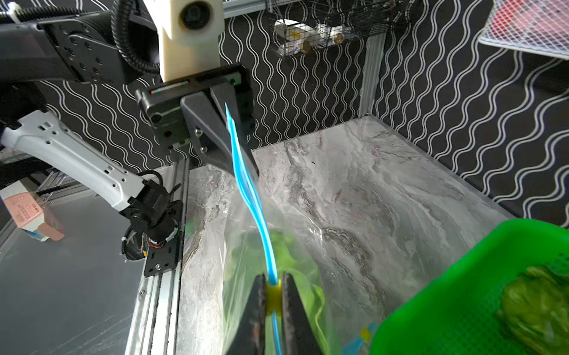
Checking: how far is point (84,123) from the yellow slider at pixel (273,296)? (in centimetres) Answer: 77.7 centimetres
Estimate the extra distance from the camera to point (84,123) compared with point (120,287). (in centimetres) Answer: 14.8 centimetres
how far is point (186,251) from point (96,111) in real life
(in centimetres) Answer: 46.9 centimetres
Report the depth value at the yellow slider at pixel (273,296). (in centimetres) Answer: 8.4 centimetres
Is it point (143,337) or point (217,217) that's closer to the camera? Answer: point (143,337)
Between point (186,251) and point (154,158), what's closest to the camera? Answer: point (186,251)
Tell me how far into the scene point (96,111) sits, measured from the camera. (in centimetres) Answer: 57.8 centimetres
